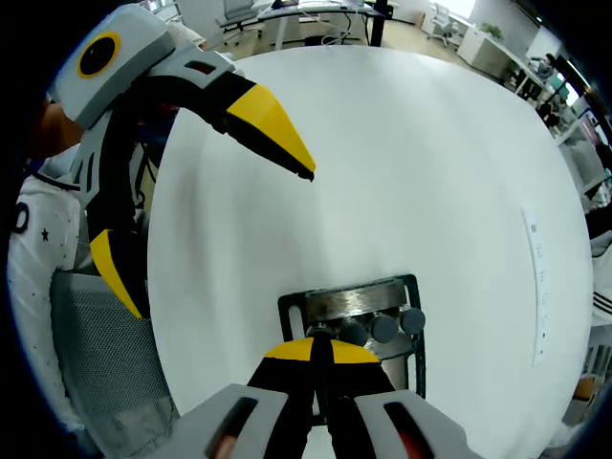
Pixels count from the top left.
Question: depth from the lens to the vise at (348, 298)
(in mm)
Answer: Approx. 147 millimeters

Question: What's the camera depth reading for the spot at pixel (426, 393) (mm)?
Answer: Approx. 160 millimeters

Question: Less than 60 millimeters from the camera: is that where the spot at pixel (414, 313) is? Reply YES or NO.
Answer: NO

